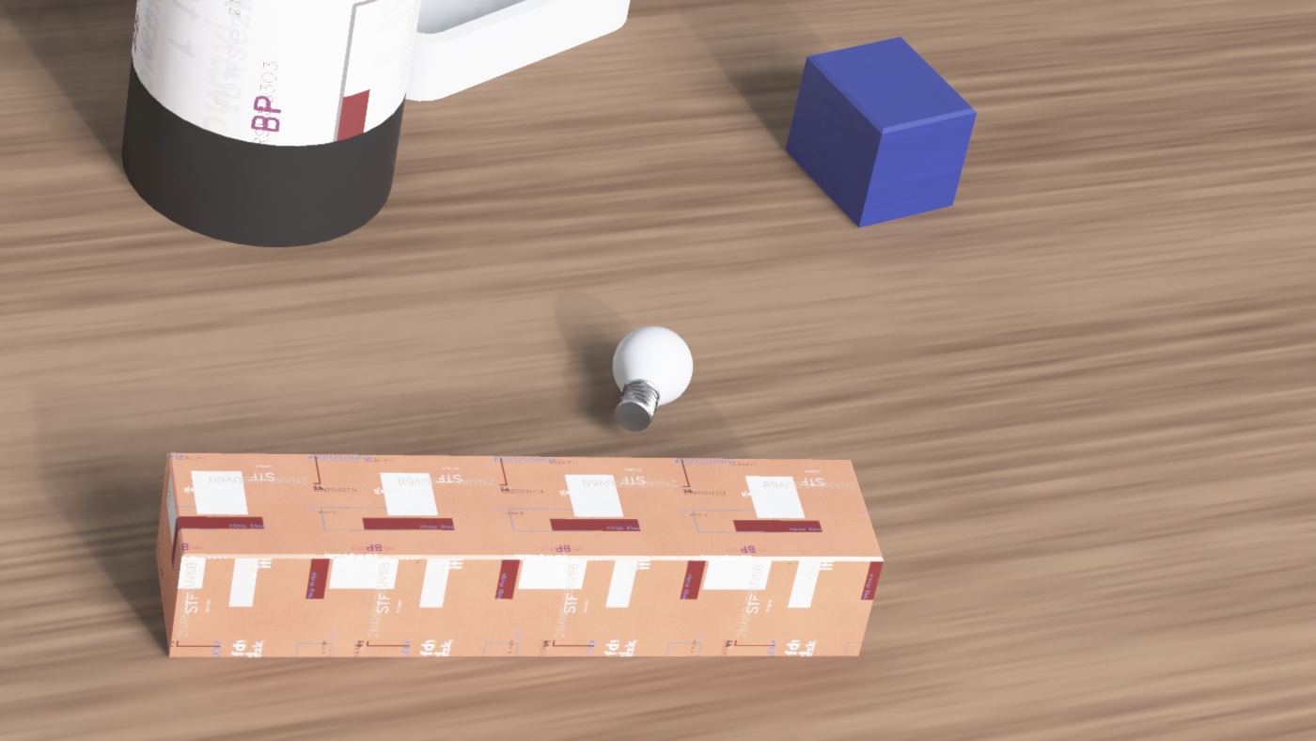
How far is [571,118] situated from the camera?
137.7 centimetres

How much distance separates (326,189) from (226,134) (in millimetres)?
39

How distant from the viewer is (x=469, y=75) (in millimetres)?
1378

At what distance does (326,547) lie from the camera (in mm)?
1128

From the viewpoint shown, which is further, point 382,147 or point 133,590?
point 382,147

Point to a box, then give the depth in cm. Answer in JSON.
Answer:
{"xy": [512, 557], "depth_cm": 113.8}

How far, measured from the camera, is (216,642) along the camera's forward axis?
1138mm

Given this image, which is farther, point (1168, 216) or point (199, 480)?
point (1168, 216)

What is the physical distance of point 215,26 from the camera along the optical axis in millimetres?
1246

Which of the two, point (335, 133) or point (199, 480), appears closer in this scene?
point (199, 480)

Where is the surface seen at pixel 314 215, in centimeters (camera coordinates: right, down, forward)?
(-10.9, -4.9, 129.1)

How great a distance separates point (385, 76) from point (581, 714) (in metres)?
0.235

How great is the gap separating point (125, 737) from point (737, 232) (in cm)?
32.1

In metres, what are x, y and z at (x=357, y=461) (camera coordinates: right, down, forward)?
(-0.085, 0.026, 1.159)

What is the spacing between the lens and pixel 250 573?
3.687 ft

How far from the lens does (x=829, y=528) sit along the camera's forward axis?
3.840ft

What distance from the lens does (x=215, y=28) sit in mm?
1246

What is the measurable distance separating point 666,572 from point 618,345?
124 mm
